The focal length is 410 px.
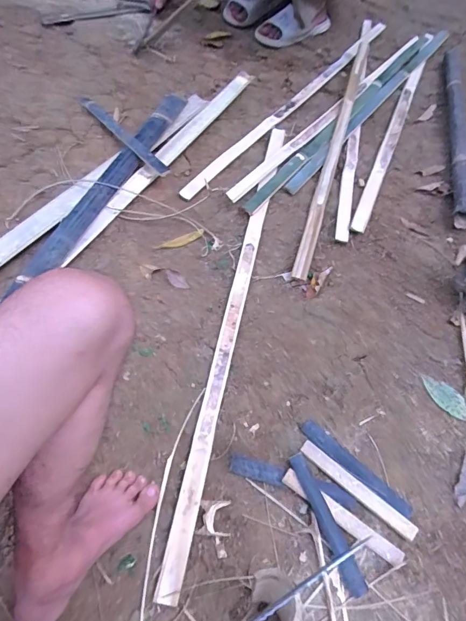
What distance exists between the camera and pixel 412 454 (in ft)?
2.29

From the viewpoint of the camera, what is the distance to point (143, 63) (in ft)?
3.78

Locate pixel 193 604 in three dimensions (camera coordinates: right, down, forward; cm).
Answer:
(-5.7, 43.2, 59.9)

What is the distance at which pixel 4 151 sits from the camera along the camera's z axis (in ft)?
3.22

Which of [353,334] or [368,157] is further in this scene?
[368,157]

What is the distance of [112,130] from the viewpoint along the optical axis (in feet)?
3.32

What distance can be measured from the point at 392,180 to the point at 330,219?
8.52 inches

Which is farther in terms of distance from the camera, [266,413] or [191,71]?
[191,71]

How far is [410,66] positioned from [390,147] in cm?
43.9

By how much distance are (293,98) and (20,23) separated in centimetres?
78.1

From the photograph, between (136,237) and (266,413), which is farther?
(136,237)

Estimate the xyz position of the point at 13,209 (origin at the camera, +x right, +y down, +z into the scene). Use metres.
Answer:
(-0.494, -0.228, 0.916)

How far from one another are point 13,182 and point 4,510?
2.284ft

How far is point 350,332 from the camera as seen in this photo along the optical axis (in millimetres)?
803

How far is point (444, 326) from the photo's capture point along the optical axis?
828mm

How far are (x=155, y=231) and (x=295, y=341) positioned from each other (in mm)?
401

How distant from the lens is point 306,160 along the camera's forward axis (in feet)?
3.32

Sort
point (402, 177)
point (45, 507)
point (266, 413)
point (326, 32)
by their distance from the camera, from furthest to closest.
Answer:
point (326, 32) → point (402, 177) → point (266, 413) → point (45, 507)

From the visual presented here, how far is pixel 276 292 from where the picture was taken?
850 millimetres

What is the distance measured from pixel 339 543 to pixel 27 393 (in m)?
0.54

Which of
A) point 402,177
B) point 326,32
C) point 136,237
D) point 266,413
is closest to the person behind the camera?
point 266,413

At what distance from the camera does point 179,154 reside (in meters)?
1.02

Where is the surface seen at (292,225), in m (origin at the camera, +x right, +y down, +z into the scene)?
(0.135, -0.193, 0.925)
